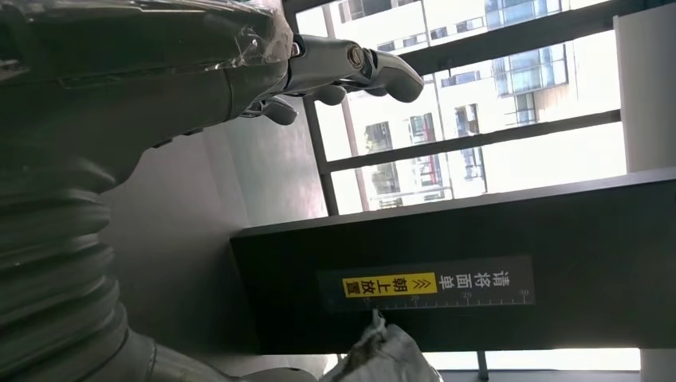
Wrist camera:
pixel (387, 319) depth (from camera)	31.3 cm
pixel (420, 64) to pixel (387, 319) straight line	153.6 cm
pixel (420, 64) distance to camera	162.1 cm
